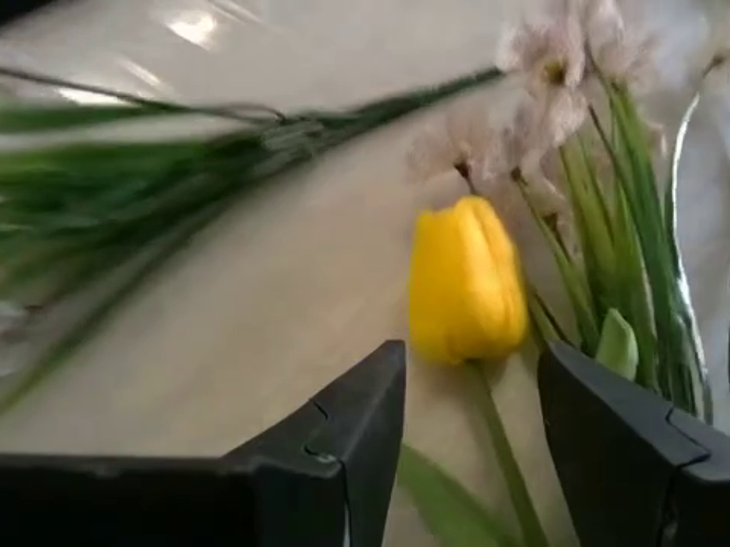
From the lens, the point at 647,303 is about 5in away.
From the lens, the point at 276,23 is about 9in away.
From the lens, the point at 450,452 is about 5in away.
